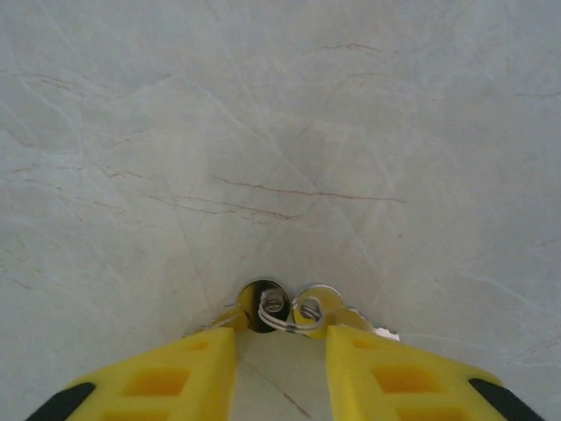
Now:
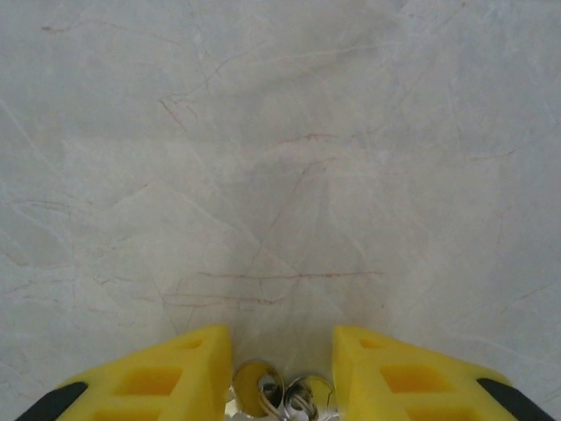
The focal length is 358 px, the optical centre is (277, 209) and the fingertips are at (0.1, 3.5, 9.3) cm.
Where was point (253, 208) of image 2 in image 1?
[281, 116]
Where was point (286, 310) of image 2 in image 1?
[302, 227]
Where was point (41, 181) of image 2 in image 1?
[53, 55]
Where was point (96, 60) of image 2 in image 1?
out of view
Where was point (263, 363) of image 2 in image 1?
[272, 279]
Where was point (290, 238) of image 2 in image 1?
[315, 153]
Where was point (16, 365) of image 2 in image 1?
[14, 250]
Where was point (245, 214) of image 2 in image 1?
[271, 121]
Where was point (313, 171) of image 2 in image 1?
[349, 84]
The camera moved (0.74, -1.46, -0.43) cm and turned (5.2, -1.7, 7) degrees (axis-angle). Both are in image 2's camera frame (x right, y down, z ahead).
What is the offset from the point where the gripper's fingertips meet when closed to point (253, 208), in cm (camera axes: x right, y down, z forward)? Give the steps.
In image 1: (281, 116)
Lens distortion: small
Corrected for the turn = (281, 116) rotated by (-5.2, 1.7, -7) degrees = (282, 149)
Disparity in y = 149 − 208 = -59 px
Pixels from centre = 149 − 209 = -60 px
Depth = (focal length × move down − pixels from centre × move ahead) / disparity = (358 × (-1.46) − (-60) × (-0.43)) / (-59) = (-522.68 − 25.8) / (-59) = -548.48 / (-59) = 9.3 cm
Right of the camera = (x − centre x) × depth / focal length = (253 − 277) × 9.3 / 358 = -0.6 cm
Down from the camera = (y − centre y) × depth / focal length = (208 − 209) × 9.3 / 358 = 0.0 cm
Offset = (right, down, depth) − fingertips = (-0.6, 0.0, 9.3) − (0.1, 3.5, 9.3) = (-0.7, -3.5, 0.0) cm
Between the fingers? no
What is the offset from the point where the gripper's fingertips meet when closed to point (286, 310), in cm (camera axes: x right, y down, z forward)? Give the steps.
In image 1: (302, 227)
Lens distortion: small
Corrected for the turn = (302, 227) rotated by (-5.2, 1.7, -7) degrees = (317, 256)
Disparity in y = 256 − 310 = -54 px
Pixels from centre = 256 − 209 = 47 px
Depth = (focal length × move down − pixels from centre × move ahead) / disparity = (358 × (-1.46) − 47 × (-0.43)) / (-54) = (-522.68 − (-20.21)) / (-54) = -502.47 / (-54) = 9.3 cm
Right of the camera = (x − centre x) × depth / focal length = (286 − 277) × 9.3 / 358 = 0.2 cm
Down from the camera = (y − centre y) × depth / focal length = (310 − 209) × 9.3 / 358 = 2.6 cm
Offset = (right, down, depth) − fingertips = (0.2, 2.6, 9.3) − (0.1, 3.5, 9.3) = (0.1, -0.9, 0.0) cm
Between the fingers? yes
